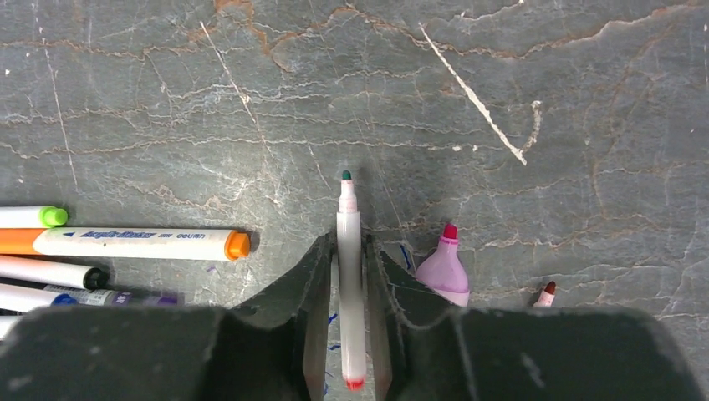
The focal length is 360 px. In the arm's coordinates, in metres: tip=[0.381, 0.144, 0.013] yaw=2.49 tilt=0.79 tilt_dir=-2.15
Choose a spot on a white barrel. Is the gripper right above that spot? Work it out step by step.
White barrel: pixel (111, 242)
Going straight down, the gripper lands at: (348, 242)
Error right in the image ≈ -0.099 m
Error up in the image ≈ 0.000 m
Image right, in the arm's axes = (cos(yaw), sin(yaw)) = (cos(2.49), sin(2.49)) = (-0.795, 0.606)
Image up, in the arm's axes = (-sin(yaw), cos(yaw)) = (-0.606, -0.795)
Move = error right · image right + error up · image up = -0.099 · (-0.795, 0.606) + 0.000 · (-0.606, -0.795) = (0.079, -0.060) m
New position = tip + move = (0.381, 0.144) + (0.079, -0.060) = (0.460, 0.084) m
Distance to move = √(0.079² + (-0.060)²) = 0.099 m
Lined up (within 0.02 m)? 0.099 ≥ 0.02, so no
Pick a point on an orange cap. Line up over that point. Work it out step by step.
Orange cap: pixel (237, 246)
Going straight down, the gripper lands at: (348, 242)
Error right in the image ≈ -0.044 m
Error up in the image ≈ -0.001 m
Image right, in the arm's axes = (cos(yaw), sin(yaw)) = (cos(2.49), sin(2.49)) = (-0.795, 0.606)
Image up, in the arm's axes = (-sin(yaw), cos(yaw)) = (-0.606, -0.795)
Move = error right · image right + error up · image up = -0.044 · (-0.795, 0.606) + (-0.001) · (-0.606, -0.795) = (0.036, -0.026) m
New position = tip + move = (0.381, 0.144) + (0.036, -0.026) = (0.417, 0.118) m
Distance to move = √(0.036² + (-0.026)²) = 0.044 m
Lined up already (within 0.02 m)? 0.044 ≥ 0.02, so no
